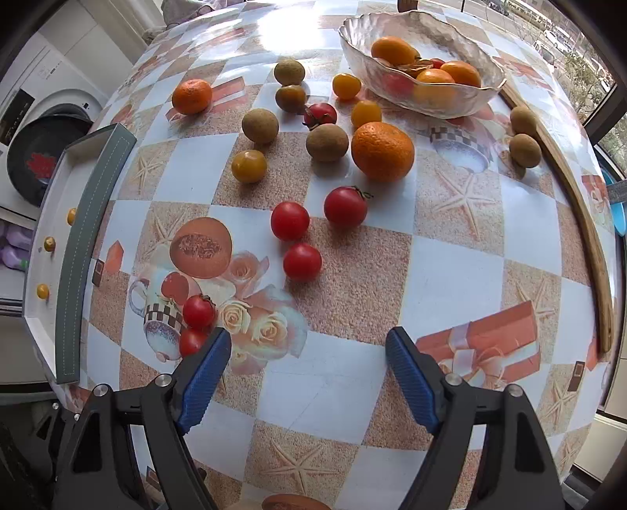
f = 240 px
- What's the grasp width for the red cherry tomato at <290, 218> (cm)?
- Approx. 2.1 centimeters.
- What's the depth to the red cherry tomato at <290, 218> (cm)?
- Approx. 12.4 centimeters.
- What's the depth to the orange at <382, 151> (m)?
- Approx. 0.109 meters.
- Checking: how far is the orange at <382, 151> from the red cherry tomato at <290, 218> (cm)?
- Approx. 6.0 centimeters.
